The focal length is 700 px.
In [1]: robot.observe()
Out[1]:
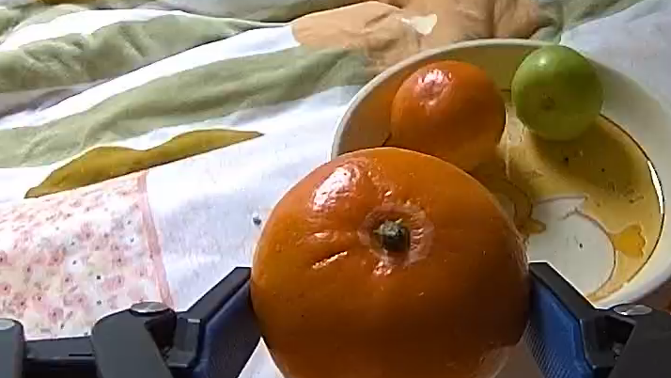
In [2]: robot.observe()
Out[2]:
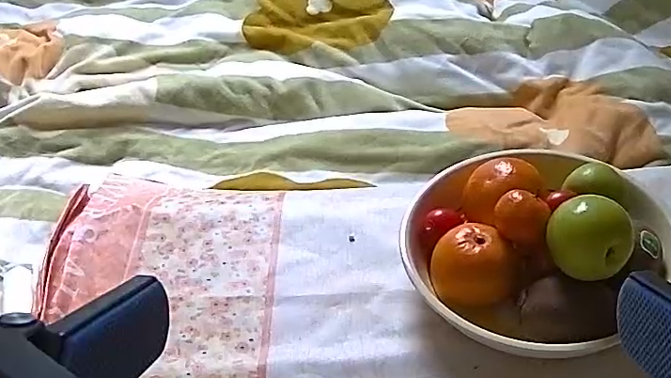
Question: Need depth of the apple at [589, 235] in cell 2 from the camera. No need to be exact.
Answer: about 41cm

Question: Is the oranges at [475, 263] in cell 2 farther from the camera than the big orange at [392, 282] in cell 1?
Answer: yes

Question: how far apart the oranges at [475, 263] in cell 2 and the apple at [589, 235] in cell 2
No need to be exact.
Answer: about 8cm

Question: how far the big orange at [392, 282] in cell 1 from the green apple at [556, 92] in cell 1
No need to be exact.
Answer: about 27cm

